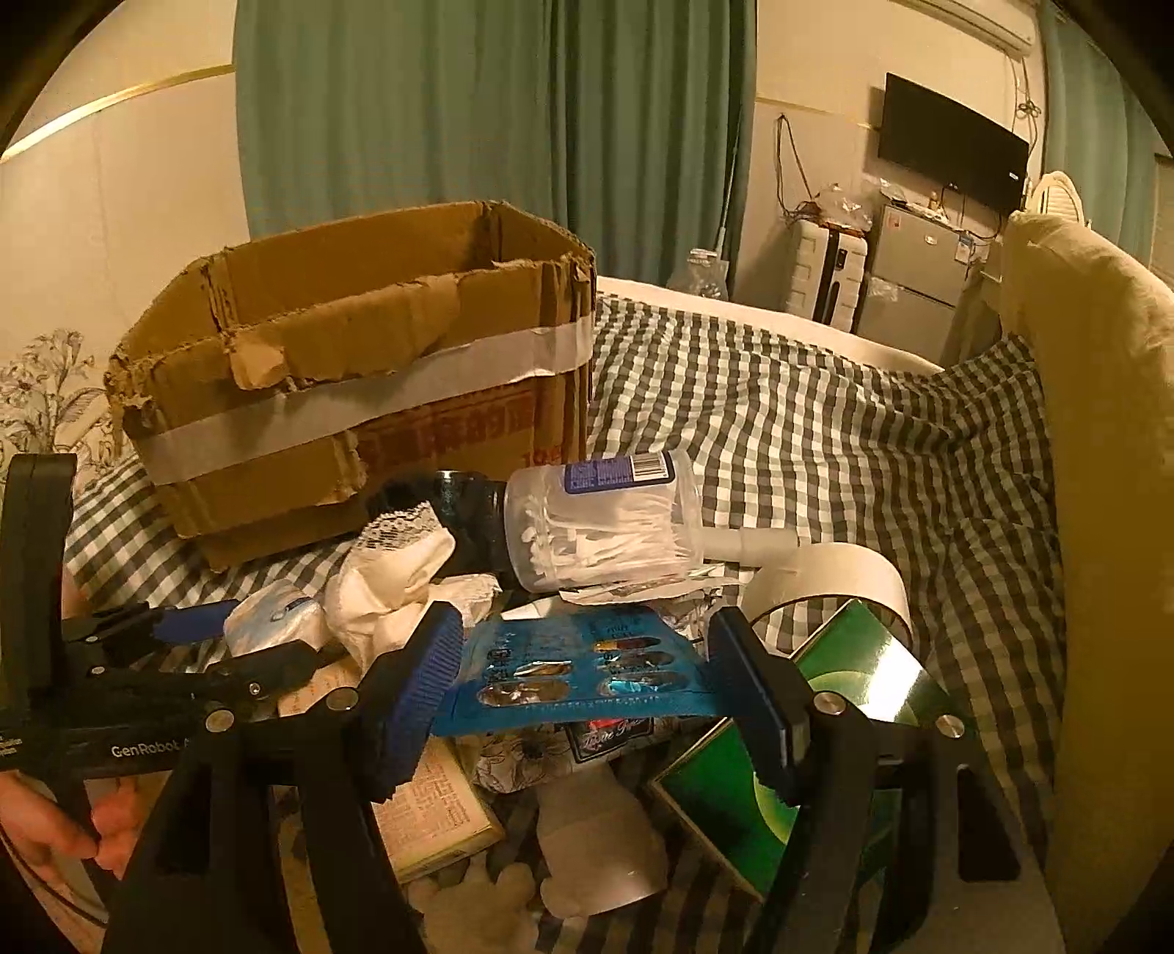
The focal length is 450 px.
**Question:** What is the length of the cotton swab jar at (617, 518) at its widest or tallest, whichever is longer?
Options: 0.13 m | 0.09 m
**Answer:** 0.09 m

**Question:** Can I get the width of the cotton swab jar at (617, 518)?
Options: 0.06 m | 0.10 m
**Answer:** 0.06 m

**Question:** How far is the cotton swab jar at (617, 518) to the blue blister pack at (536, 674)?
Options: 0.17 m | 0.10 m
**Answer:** 0.10 m

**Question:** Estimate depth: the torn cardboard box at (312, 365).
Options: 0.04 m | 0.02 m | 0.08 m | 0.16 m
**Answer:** 0.16 m

